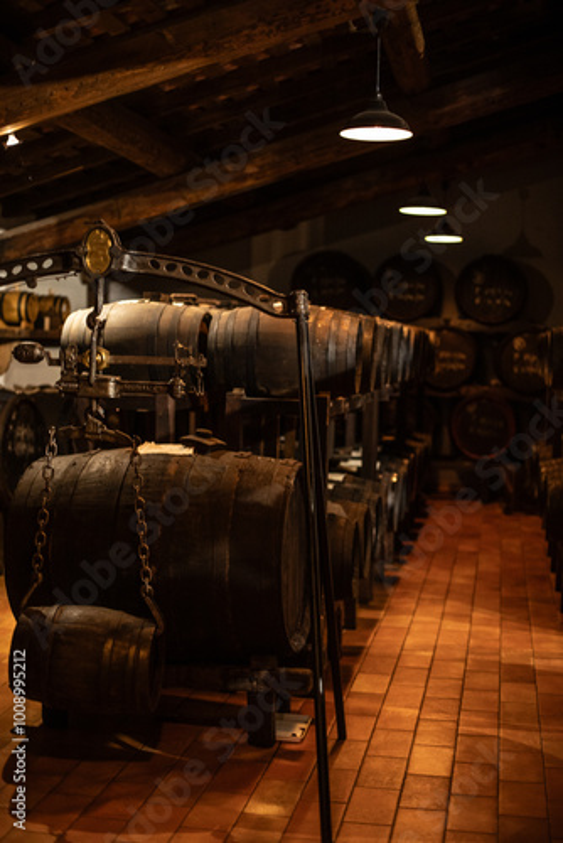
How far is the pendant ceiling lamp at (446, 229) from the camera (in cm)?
953.9
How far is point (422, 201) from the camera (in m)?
8.18
